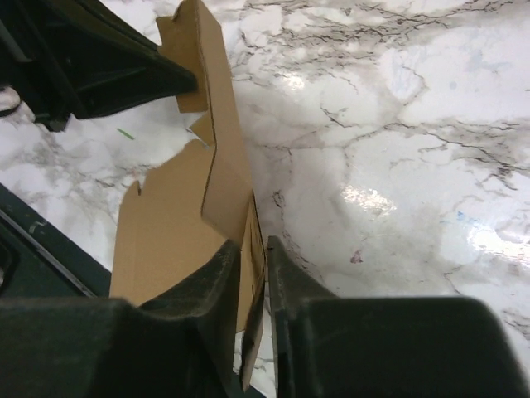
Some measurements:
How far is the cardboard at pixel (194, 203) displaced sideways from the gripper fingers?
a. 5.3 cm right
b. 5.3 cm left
b. 5.3 cm left
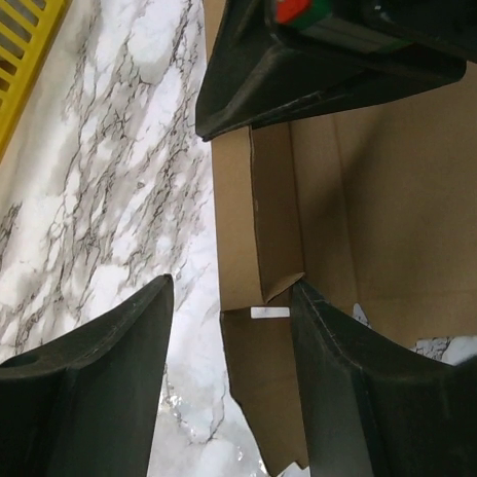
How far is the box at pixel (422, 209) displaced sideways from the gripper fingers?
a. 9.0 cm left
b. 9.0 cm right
b. 9.0 cm right
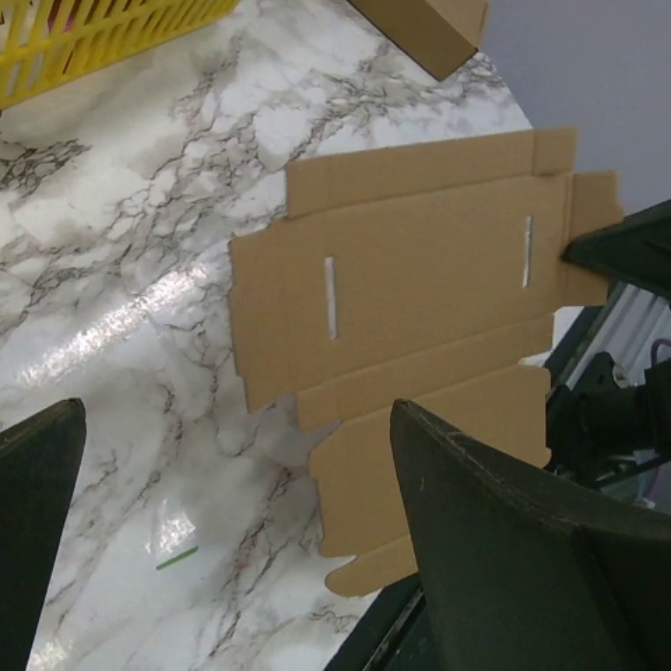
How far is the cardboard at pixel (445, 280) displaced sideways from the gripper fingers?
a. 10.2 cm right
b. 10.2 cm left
a. 10.2 cm right
